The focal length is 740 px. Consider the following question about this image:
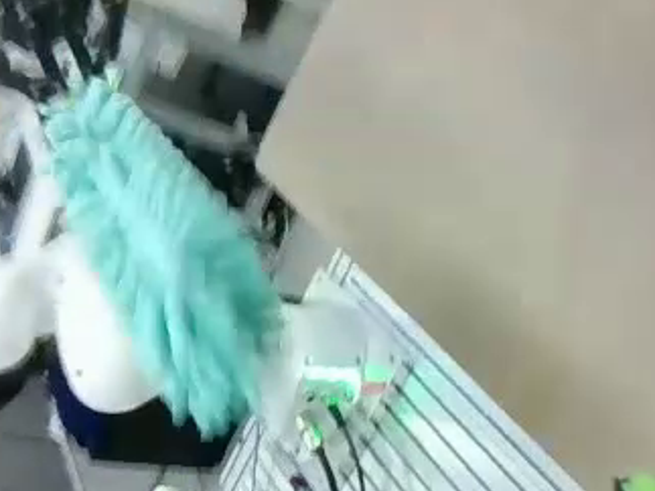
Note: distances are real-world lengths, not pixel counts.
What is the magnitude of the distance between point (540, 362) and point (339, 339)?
0.324 metres

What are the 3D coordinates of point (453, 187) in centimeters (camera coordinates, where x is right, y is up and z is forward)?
(11.4, 5.3, 66.4)

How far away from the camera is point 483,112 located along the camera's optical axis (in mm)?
645

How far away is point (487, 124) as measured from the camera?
2.085ft

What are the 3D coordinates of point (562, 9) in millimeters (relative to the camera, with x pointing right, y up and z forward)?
(193, 200, 577)

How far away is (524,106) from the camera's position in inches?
23.67

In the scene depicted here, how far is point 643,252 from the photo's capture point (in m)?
0.482

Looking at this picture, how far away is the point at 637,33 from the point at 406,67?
0.293 metres

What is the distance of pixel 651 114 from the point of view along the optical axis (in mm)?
489

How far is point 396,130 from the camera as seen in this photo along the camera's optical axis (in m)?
0.752

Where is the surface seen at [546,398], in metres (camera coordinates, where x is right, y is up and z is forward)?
(0.166, -0.115, 0.535)

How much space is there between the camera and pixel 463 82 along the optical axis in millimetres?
674

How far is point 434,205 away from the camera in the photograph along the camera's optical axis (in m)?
0.684

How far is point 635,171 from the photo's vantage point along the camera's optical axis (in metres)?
0.496
